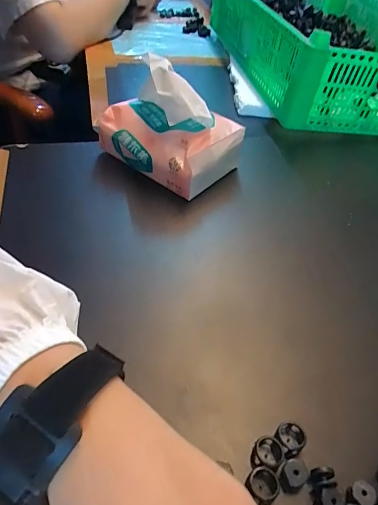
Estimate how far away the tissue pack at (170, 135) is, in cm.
39.7
